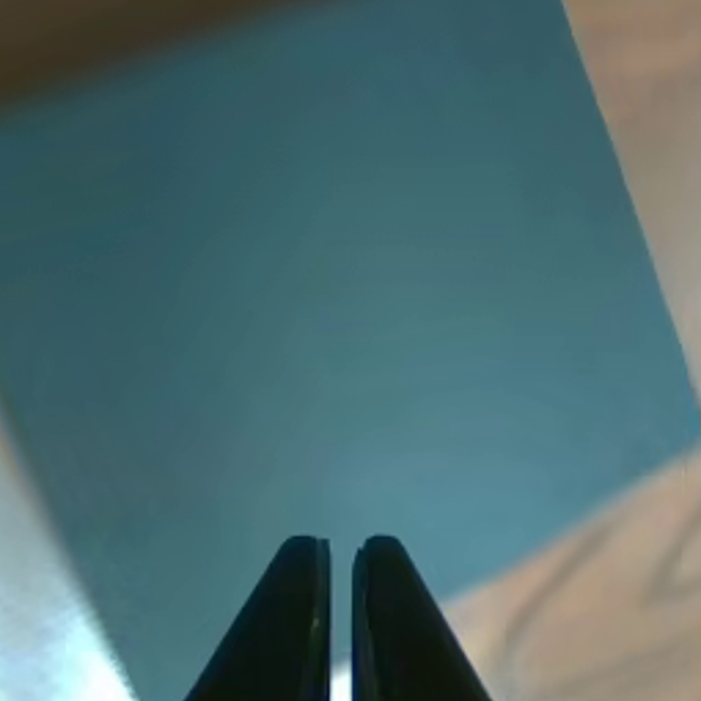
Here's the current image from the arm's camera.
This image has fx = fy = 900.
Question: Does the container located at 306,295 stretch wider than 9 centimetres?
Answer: yes

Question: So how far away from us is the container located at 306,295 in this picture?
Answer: 257 millimetres

